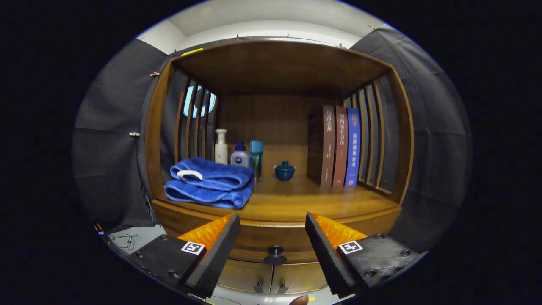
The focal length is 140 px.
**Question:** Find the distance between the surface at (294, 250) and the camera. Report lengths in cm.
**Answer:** Around 18.3 cm.

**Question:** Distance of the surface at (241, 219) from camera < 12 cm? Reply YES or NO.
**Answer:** NO.

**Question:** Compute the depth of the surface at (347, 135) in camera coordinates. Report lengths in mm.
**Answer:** Around 359 mm.

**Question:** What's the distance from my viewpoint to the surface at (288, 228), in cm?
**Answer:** Around 18.5 cm.

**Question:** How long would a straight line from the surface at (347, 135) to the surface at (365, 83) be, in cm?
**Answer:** Around 21.0 cm.

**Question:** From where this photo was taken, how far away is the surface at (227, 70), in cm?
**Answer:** Around 29.6 cm.

